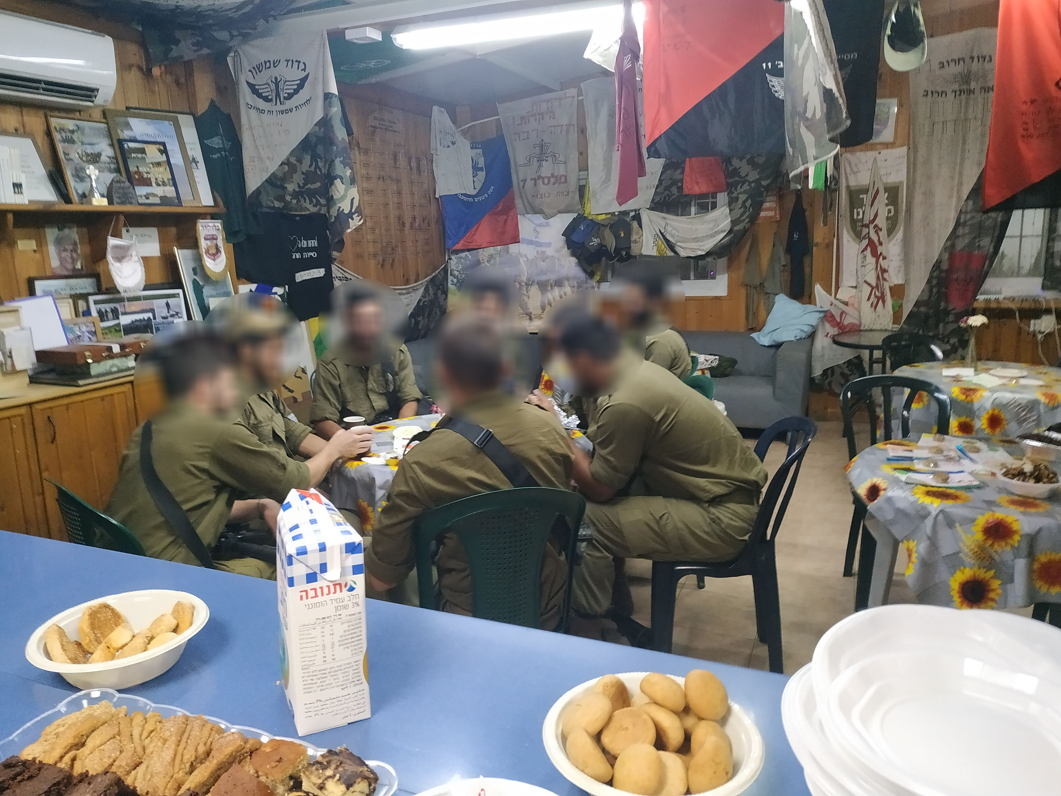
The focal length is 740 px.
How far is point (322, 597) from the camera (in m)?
0.753
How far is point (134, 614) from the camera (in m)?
0.825
